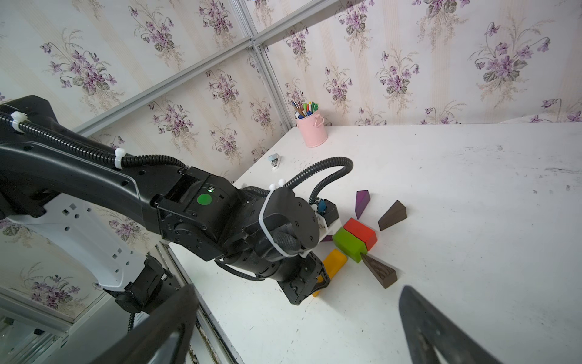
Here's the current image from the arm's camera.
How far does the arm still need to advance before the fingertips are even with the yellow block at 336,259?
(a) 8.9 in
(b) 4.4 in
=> a
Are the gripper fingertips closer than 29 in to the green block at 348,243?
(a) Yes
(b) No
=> a
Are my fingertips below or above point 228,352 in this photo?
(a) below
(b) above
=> b
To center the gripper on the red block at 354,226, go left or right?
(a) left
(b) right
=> b
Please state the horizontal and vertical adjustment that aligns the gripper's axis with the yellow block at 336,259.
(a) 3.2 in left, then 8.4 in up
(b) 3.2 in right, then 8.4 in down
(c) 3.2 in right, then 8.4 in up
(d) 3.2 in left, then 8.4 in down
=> b
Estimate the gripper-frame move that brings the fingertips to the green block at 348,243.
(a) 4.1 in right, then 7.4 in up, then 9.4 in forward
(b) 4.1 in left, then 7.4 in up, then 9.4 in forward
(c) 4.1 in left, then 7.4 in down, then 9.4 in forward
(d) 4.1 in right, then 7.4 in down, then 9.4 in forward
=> d
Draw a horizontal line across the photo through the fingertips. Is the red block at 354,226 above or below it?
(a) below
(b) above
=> b
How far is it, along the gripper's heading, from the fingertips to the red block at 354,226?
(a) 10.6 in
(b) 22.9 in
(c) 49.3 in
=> a
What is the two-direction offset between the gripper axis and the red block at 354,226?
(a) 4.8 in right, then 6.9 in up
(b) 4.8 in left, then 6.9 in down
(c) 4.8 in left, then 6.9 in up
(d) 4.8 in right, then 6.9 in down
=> d
